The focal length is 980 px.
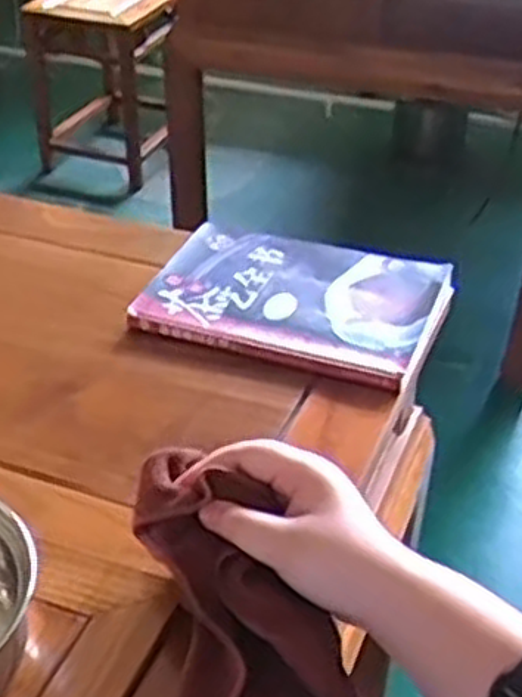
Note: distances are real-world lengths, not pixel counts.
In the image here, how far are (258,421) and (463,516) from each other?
103.7 cm

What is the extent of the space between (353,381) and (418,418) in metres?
0.188

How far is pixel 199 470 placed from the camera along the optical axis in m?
0.584

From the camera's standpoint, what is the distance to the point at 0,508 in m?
0.559

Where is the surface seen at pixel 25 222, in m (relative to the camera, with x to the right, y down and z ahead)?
(-0.233, -0.125, 0.969)

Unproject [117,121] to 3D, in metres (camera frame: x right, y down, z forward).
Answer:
(-0.411, -0.644, 2.815)

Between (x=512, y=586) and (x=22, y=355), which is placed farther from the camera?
(x=512, y=586)

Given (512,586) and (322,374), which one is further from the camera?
(512,586)

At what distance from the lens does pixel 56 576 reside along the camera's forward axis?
0.598 metres

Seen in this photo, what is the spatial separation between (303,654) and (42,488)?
0.235 metres

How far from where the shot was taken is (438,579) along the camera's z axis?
0.558 meters

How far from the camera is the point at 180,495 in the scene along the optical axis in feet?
1.885

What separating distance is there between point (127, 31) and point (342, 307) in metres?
1.909

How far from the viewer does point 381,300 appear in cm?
83.7

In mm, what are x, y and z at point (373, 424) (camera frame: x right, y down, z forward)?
(86, 58, 755)

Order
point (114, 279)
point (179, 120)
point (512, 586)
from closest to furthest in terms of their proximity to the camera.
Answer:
point (114, 279) < point (512, 586) < point (179, 120)

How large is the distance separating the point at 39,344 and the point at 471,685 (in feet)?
1.495

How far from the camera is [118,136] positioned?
280.2 centimetres

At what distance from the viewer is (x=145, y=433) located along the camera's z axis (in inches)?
27.93

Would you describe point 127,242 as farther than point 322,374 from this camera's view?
Yes

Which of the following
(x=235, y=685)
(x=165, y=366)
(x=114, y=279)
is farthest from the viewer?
(x=114, y=279)

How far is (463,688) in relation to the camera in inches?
20.37

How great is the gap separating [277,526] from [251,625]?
0.056 meters
